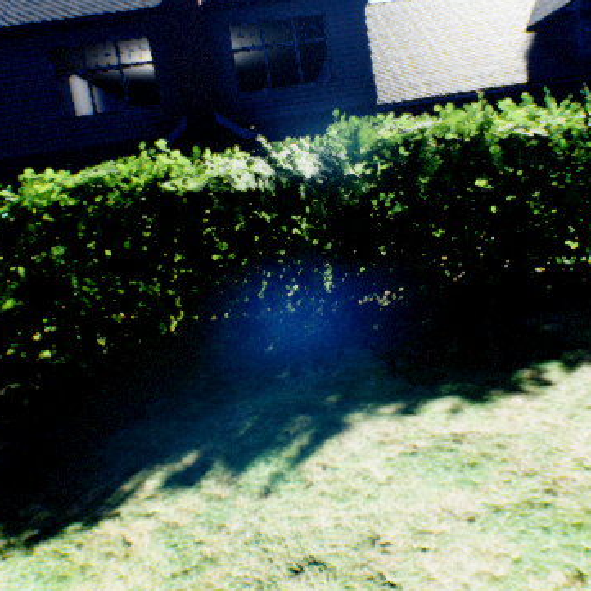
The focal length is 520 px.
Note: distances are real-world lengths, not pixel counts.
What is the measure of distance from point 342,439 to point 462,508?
1.09 metres

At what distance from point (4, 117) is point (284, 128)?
25.5ft

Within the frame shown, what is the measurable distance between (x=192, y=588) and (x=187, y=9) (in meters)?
14.0

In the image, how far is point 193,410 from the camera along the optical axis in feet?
16.4

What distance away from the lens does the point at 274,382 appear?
204 inches

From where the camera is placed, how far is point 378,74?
15454 mm

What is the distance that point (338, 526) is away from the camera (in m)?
3.26

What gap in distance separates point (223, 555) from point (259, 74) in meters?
23.3

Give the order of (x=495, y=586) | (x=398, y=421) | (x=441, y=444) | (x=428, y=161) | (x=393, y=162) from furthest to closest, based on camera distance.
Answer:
(x=393, y=162), (x=428, y=161), (x=398, y=421), (x=441, y=444), (x=495, y=586)

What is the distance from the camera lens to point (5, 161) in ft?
48.0

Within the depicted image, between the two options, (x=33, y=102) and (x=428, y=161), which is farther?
(x=33, y=102)

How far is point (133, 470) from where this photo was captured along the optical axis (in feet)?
14.5

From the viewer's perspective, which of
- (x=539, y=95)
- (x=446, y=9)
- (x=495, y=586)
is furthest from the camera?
(x=446, y=9)

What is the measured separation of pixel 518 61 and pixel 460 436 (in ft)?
50.5

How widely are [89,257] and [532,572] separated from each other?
4.84 m

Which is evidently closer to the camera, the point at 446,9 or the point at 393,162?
the point at 393,162

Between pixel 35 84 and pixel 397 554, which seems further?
pixel 35 84

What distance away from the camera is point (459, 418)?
12.8ft

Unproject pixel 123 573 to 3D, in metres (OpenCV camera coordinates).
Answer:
(-1.01, 1.62, 3.45)

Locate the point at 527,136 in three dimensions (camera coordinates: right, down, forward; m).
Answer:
(2.58, -1.77, 5.50)

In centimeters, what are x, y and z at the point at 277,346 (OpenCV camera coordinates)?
(-18, 51, 590)

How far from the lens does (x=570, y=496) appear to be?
2.91 m

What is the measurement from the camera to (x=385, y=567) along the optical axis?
2871mm
